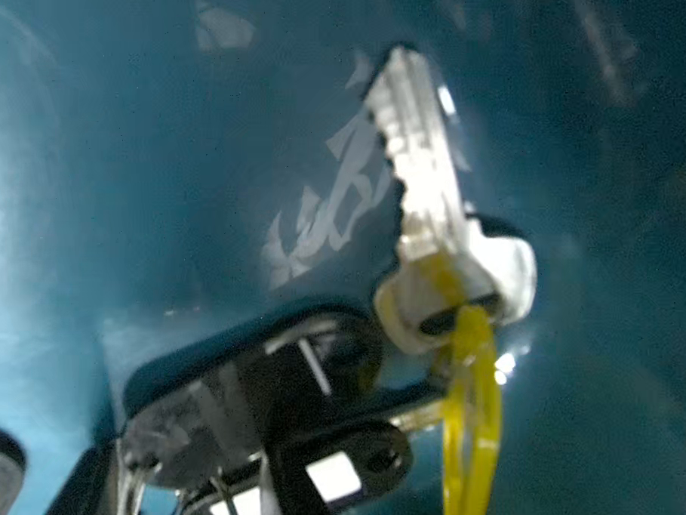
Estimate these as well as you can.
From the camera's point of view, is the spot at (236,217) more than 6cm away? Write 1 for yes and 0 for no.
1
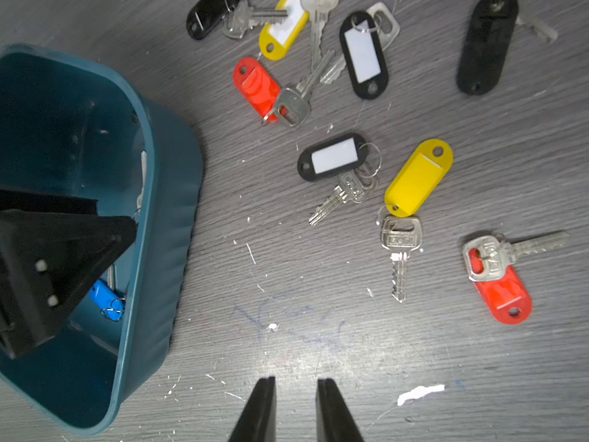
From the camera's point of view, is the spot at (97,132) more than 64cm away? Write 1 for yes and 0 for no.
0
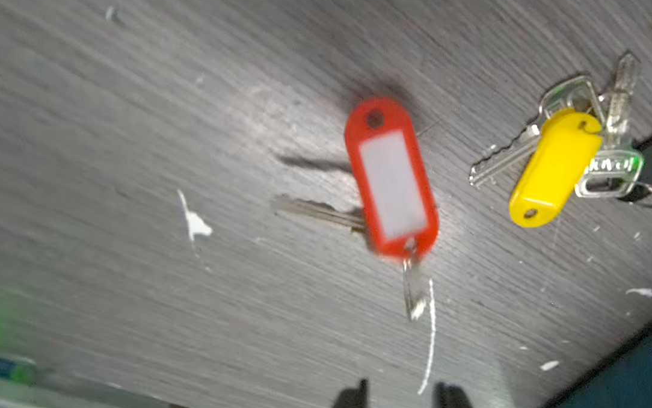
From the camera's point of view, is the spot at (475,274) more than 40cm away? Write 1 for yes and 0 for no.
0
